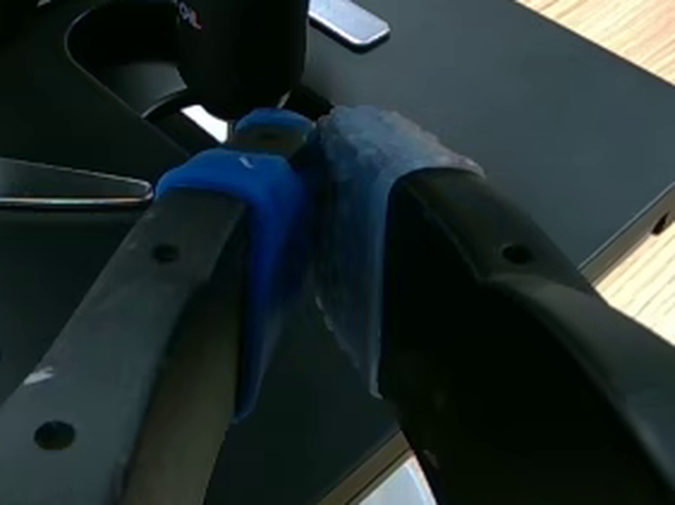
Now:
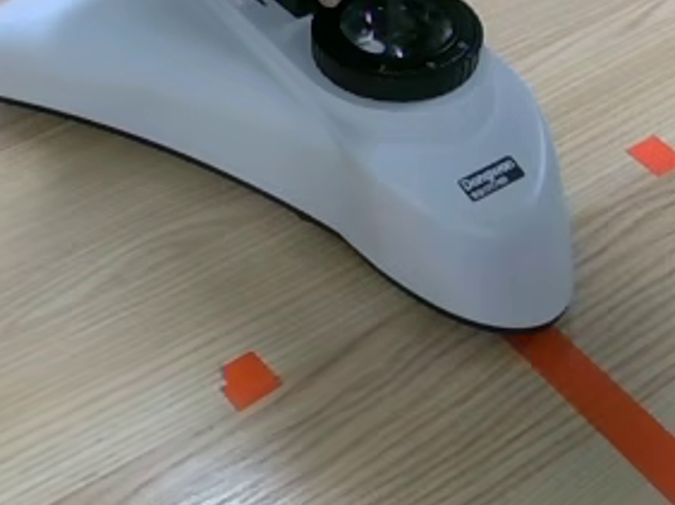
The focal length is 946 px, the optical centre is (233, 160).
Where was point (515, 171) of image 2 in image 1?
out of view
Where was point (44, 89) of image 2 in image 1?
out of view
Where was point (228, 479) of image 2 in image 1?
out of view
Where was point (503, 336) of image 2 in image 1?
out of view
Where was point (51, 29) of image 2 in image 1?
out of view
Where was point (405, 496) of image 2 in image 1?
out of view
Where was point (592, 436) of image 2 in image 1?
out of view
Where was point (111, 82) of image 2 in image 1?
out of view
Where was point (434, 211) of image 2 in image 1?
out of view
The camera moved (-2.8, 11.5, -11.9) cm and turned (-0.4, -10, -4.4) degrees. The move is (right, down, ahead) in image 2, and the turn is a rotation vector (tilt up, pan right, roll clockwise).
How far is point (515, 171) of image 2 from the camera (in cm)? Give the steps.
Same point in image 1: out of view, so can't triangulate
Estimated depth ~ 33.9 cm
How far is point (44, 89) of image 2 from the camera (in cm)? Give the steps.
Same point in image 1: out of view, so can't triangulate
Estimated depth ~ 43.4 cm
